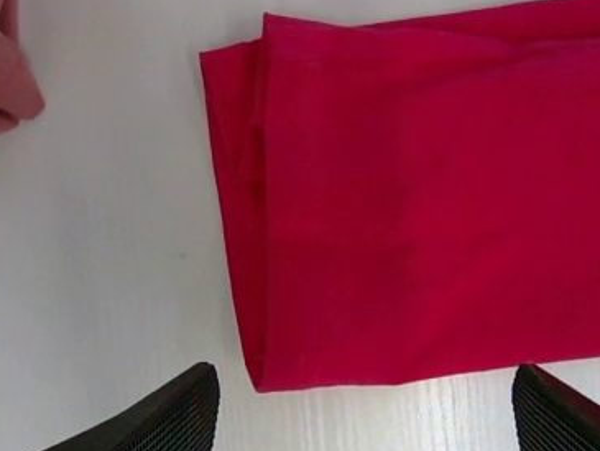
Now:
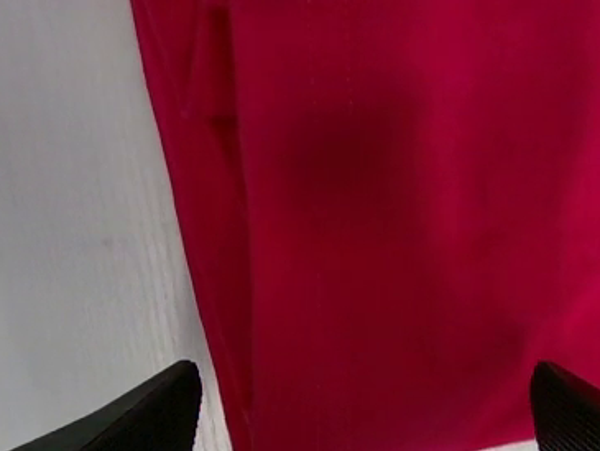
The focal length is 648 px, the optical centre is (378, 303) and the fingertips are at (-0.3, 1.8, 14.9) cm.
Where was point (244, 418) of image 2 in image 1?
[259, 359]
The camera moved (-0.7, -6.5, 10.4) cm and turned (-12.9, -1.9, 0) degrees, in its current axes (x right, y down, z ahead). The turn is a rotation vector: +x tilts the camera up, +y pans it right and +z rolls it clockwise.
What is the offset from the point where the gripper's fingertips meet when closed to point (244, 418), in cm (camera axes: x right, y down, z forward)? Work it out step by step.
Match in image 1: (259, 359)
Lens distortion: small
With the camera's turn undone = (259, 359) rotated by (12.9, 1.9, 0) degrees = (281, 212)
Parallax in y = 212 - 418 = -206 px
Pixels from centre = 212 - 303 = -91 px
Depth = (focal length * move down - pixels from centre * move ahead) / parallax = (648 * (-6.5) - (-91) * 10.4) / (-206) = (-4212 - (-946.4)) / (-206) = -3265.6 / (-206) = 15.9 cm
Right of the camera = (x - centre x) * depth / focal length = (244 - 378) * 15.9 / 648 = -3.3 cm
Down from the camera = (y - centre y) * depth / focal length = (418 - 303) * 15.9 / 648 = 2.8 cm
From the fingertips = (right, down, depth) - fingertips = (-3.3, 2.8, 15.9) - (-0.3, 1.8, 14.9) = (-3.0, 1.0, 1.0) cm
Is that point where the fingertips would close? maybe
